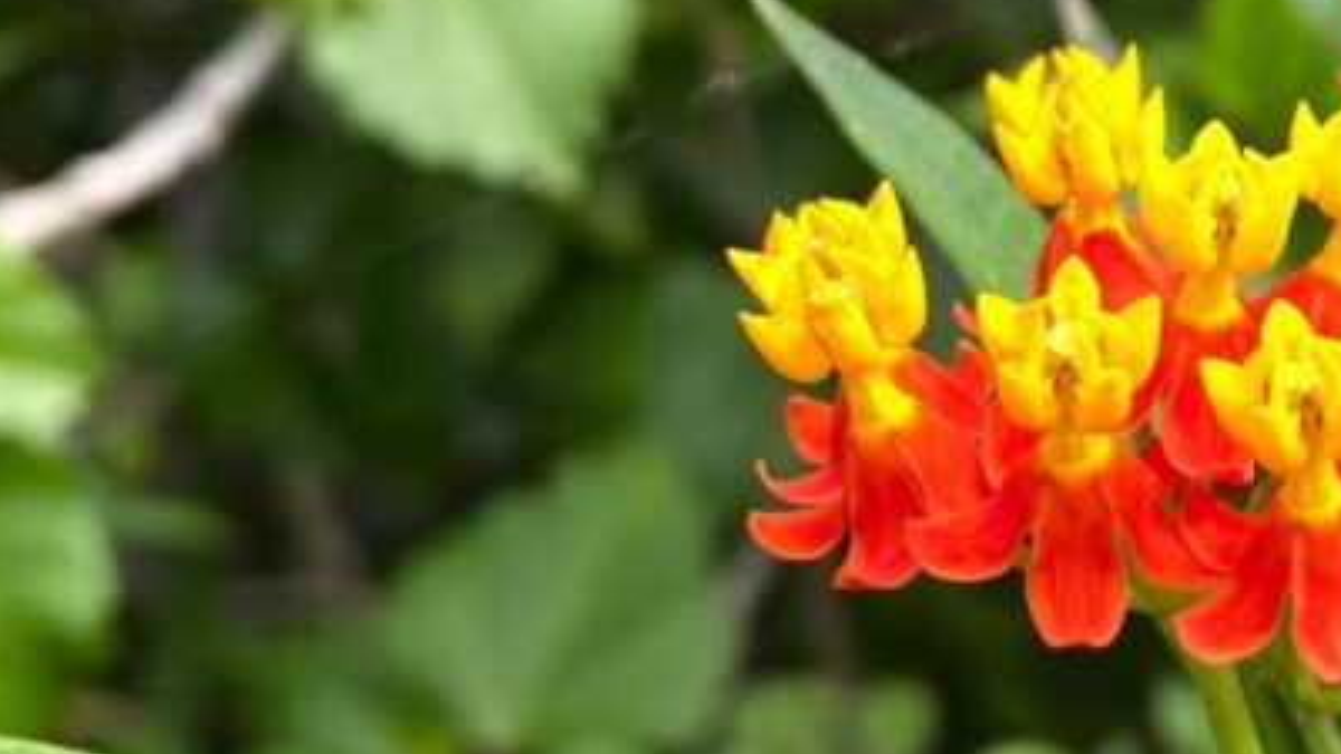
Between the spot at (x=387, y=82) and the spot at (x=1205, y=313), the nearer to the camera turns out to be the spot at (x=1205, y=313).
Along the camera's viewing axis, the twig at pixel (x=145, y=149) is 31.4 cm out.
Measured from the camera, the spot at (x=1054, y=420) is 15.6 cm away.
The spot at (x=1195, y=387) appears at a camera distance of 16.1 cm.
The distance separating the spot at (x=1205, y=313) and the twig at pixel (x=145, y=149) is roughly 17.5 cm.
